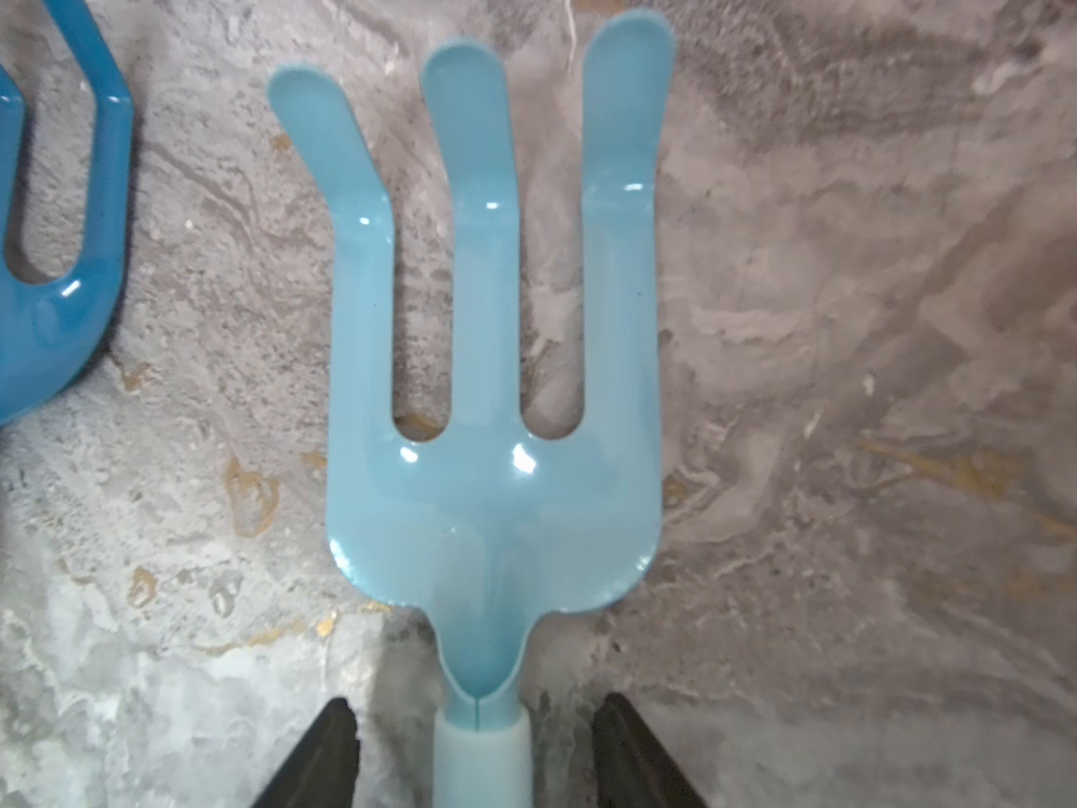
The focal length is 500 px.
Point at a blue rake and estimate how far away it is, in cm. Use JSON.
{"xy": [491, 527], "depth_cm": 9.6}
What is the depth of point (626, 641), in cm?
9.8
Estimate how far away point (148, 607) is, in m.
0.116
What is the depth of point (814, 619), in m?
0.093
